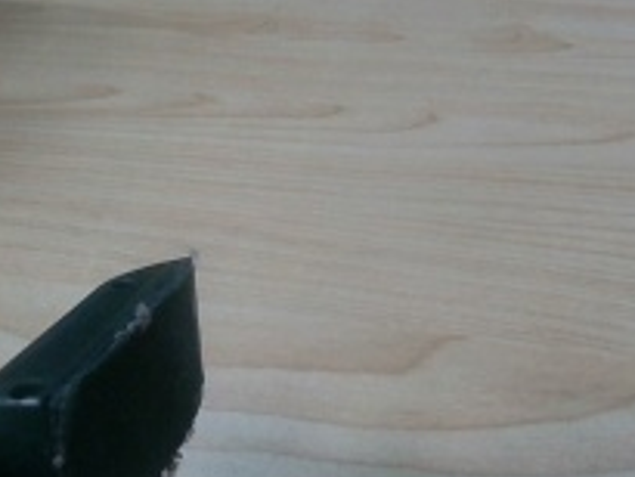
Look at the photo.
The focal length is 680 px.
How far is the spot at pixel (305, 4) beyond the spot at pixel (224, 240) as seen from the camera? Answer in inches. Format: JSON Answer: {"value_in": 5}
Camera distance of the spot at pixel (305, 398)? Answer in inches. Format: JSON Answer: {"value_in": 6}
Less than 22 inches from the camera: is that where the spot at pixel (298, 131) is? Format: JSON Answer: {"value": true}
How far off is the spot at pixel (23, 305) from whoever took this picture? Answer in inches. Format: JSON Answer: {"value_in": 7}
